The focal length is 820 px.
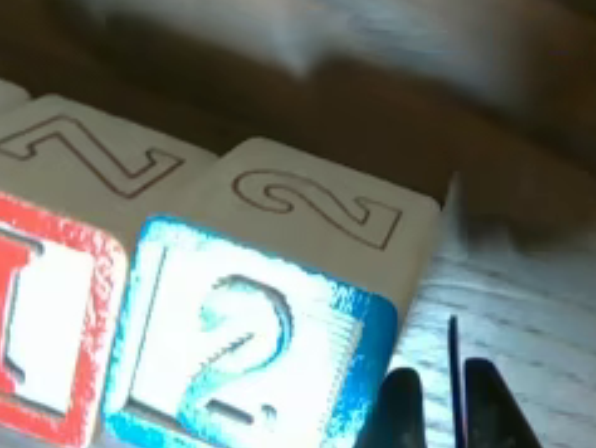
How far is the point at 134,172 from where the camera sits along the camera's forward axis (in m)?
0.104

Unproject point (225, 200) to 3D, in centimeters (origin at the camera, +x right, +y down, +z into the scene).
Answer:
(-0.8, -0.3, 9.5)

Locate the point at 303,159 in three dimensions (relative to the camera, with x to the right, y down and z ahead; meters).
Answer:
(0.001, -0.008, 0.107)

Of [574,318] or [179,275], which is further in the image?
[574,318]

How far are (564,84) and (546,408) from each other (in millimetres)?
48

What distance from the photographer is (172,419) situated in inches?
3.83

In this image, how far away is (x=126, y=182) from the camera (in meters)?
0.101

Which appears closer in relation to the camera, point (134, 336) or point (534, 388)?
point (134, 336)

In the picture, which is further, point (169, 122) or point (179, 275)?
point (169, 122)

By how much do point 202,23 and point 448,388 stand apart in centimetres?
6.3

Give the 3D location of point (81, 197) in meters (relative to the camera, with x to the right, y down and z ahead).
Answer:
(-0.024, -0.003, 0.096)

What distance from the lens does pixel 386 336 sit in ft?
0.288

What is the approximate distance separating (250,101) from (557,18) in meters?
0.043

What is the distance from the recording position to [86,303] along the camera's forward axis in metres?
0.095

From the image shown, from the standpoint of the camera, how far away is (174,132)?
0.119 meters

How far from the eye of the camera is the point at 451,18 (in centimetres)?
10.1

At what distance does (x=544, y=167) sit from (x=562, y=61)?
0.047 feet

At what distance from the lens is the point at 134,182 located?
0.101m

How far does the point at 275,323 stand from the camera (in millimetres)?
90

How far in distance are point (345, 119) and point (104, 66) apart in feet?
0.116

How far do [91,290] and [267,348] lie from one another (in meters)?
0.020
